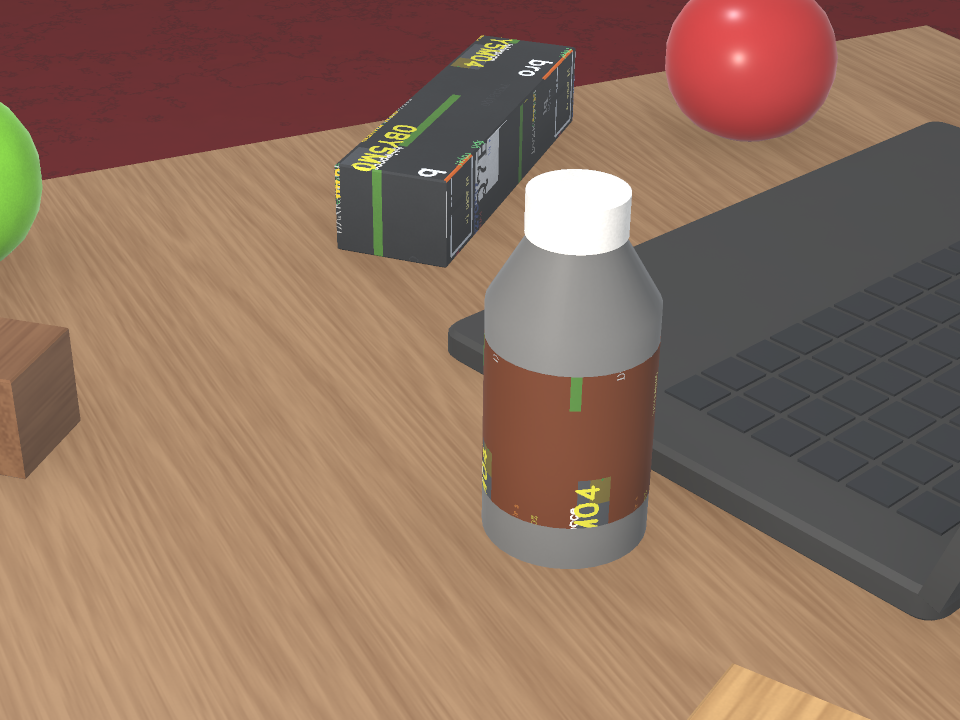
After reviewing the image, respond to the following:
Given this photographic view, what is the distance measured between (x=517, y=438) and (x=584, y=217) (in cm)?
7.1

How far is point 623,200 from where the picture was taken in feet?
1.485

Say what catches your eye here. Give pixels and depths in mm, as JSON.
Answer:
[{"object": "box", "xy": [454, 151], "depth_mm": 673}]

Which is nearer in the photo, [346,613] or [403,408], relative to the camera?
[346,613]

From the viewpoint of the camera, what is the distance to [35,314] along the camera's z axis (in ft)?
2.061

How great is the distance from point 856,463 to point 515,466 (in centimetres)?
11.7

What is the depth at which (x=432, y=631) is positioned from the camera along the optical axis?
46.6 cm

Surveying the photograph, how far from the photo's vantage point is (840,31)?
11.645ft

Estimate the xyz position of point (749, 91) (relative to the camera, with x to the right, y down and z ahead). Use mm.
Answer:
(123, -123, 745)

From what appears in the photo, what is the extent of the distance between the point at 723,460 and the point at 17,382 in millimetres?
226

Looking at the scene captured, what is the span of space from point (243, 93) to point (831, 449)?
9.095ft

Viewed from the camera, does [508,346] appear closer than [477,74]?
Yes

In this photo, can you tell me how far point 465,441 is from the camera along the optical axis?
1.815 feet

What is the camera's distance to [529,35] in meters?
3.503

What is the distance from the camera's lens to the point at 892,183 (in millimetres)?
716

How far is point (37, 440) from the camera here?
0.533 meters

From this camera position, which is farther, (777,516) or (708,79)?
(708,79)

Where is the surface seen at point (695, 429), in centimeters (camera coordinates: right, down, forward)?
(7.1, 2.3, 53.9)
